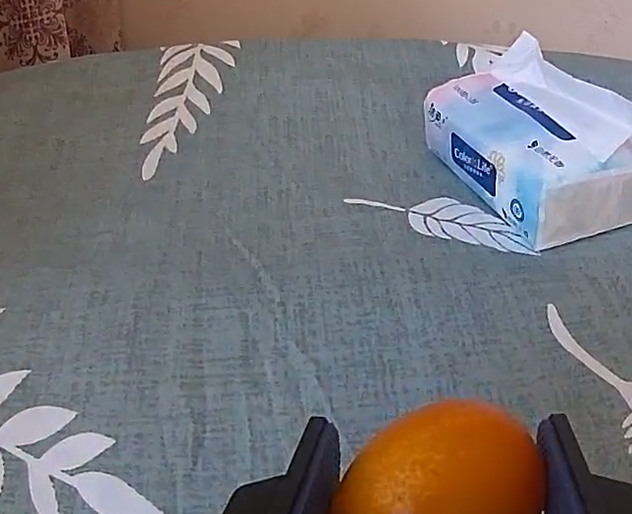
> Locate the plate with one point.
No plate in view, so I can't say.
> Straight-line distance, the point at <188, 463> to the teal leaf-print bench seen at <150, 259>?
Around 4.9 inches.
